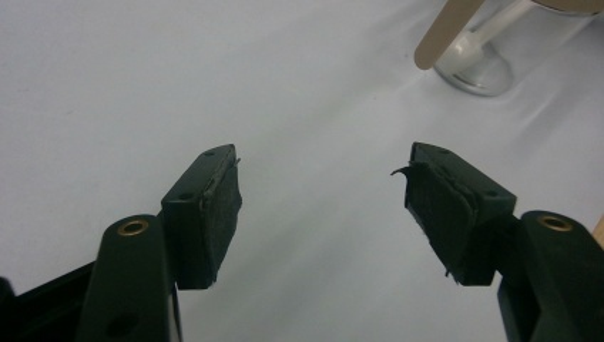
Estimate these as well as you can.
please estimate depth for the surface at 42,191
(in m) 0.164 m
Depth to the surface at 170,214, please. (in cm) 7.4 cm
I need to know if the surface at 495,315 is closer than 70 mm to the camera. nope
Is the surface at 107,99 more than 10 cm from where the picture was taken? yep
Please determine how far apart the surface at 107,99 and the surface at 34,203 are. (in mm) 73 mm
